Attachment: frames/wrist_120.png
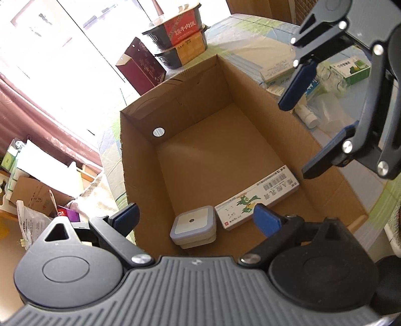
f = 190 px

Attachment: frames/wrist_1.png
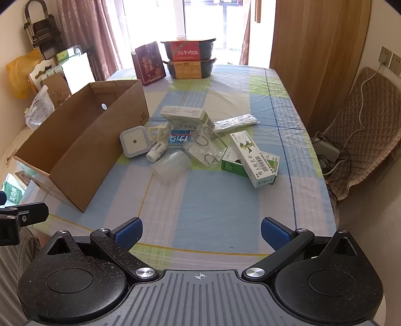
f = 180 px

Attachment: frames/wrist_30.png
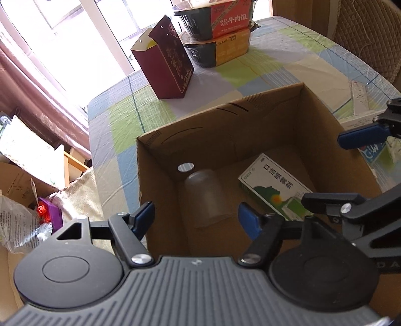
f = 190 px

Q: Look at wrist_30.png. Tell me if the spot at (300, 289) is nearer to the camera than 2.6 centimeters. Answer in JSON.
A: {"estimate": false}
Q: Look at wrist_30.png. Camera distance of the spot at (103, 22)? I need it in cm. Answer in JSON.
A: {"estimate_cm": 100.0}
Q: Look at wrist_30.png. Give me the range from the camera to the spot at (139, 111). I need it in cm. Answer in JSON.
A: {"estimate_cm": 40.7}
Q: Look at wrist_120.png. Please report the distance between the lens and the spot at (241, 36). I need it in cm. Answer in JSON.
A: {"estimate_cm": 53.2}
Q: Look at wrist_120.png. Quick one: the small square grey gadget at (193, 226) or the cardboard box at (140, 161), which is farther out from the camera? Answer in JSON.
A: {"estimate": "cardboard box"}
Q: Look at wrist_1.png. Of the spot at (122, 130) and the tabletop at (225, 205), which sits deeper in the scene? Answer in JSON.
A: {"estimate": "spot at (122, 130)"}
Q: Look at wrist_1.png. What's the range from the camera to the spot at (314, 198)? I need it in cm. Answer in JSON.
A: {"estimate_cm": 33.6}
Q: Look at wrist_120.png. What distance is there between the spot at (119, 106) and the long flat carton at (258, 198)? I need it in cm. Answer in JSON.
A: {"estimate_cm": 53.1}
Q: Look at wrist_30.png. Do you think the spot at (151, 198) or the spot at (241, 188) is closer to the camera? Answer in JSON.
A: {"estimate": "spot at (151, 198)"}
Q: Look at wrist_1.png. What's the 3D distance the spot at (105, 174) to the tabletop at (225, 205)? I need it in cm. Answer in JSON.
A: {"estimate_cm": 27.2}
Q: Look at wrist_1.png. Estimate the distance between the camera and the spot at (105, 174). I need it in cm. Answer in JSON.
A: {"estimate_cm": 38.8}
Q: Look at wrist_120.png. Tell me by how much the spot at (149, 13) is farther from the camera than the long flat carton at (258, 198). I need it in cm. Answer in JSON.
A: {"estimate_cm": 91.8}
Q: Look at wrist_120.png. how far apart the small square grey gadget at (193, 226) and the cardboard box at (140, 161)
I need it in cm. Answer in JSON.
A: {"estimate_cm": 13.7}
